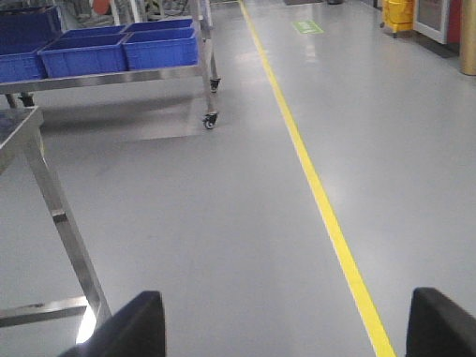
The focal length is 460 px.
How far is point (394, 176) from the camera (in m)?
2.26
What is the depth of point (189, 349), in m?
1.42
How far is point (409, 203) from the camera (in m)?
2.04
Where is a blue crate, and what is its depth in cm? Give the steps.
Position in the image: (73, 56)
Endpoints: (43, 59), (123, 53)
Apparent size = √((123 − 43)² + (59 − 53)²) = 80 px
True size ≈ 45.9 cm
Depth = focal length × true size ÷ apparent size = 460 × 45.9 ÷ 80 = 263.9 cm
